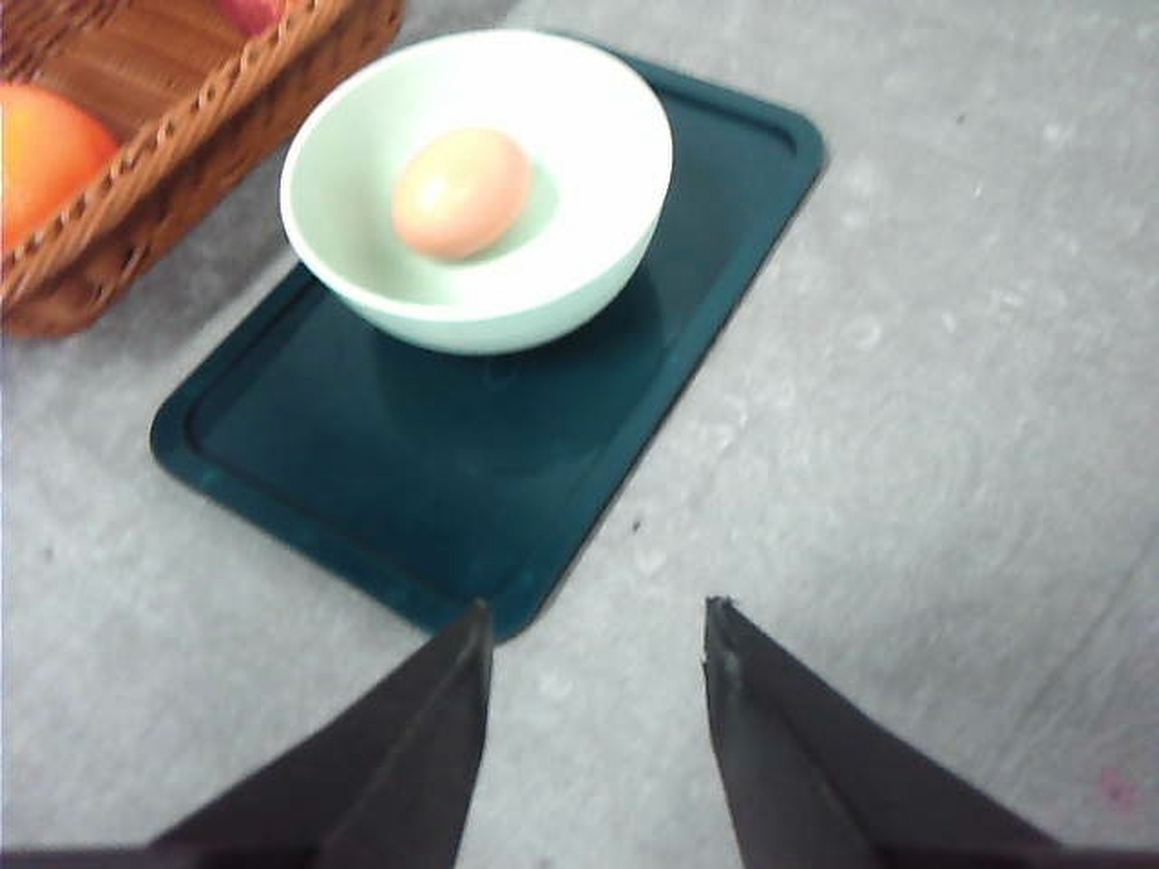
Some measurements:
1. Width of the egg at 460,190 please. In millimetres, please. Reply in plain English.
Just about 56 mm.
